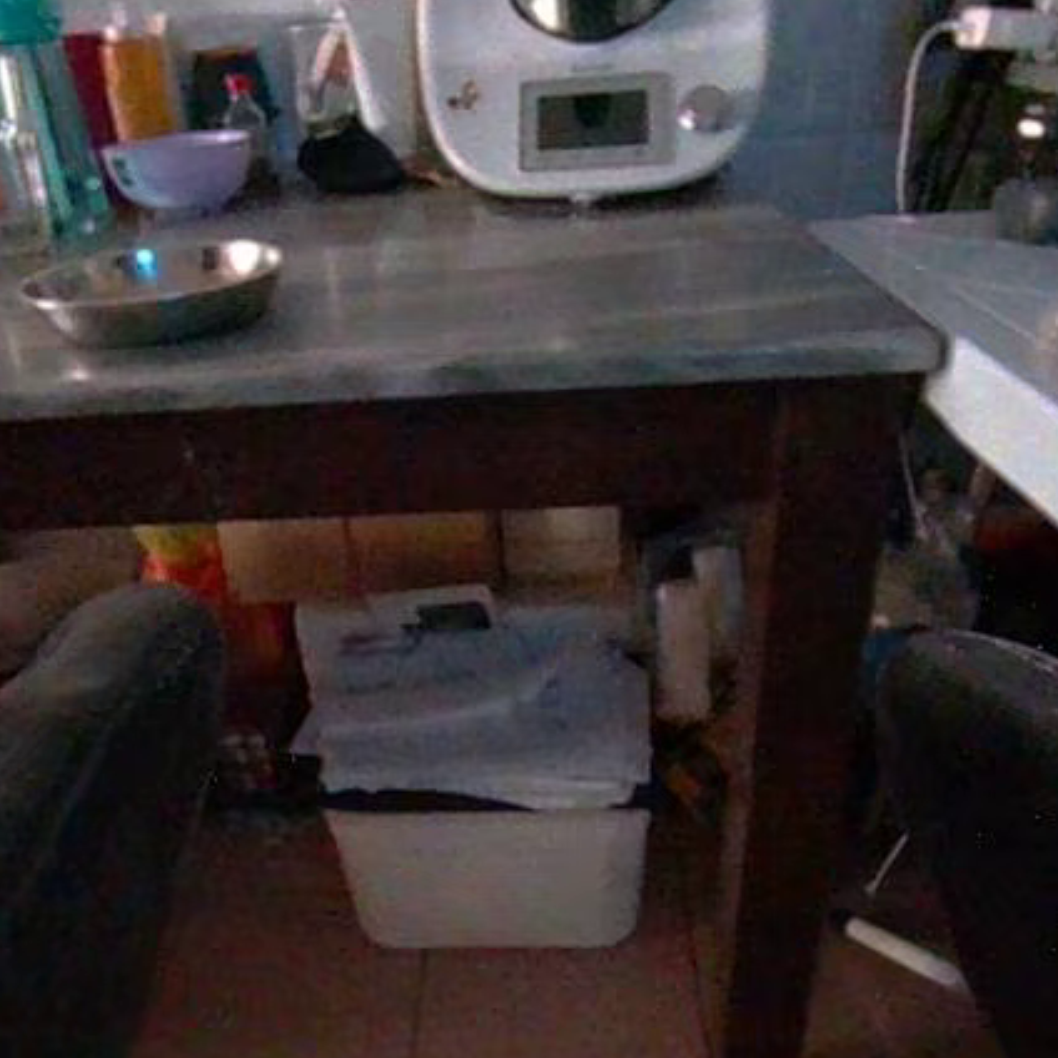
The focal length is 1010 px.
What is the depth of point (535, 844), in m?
0.96
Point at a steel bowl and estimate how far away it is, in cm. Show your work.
Location: (145, 313)
Edge pixels: (29, 305), (273, 285)
Apparent span = sqrt((273 - 29)^2 + (305 - 285)^2) = 245 px
True span ≈ 13.1 cm
Distance from the camera = focal length * true span / apparent span = 1010 * 13.1 / 245 = 54.0 cm
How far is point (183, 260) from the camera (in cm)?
62.6
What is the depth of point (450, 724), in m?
0.96
